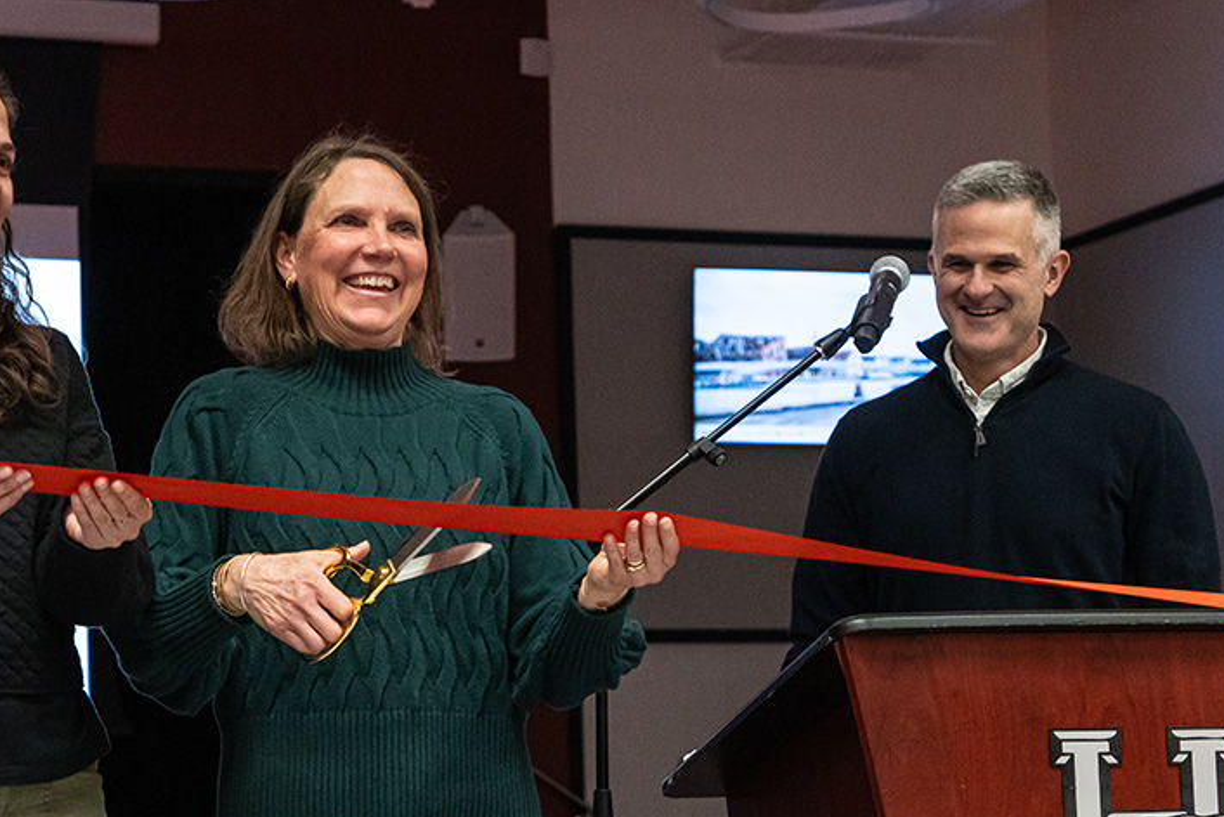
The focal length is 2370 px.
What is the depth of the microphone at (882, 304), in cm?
247.5
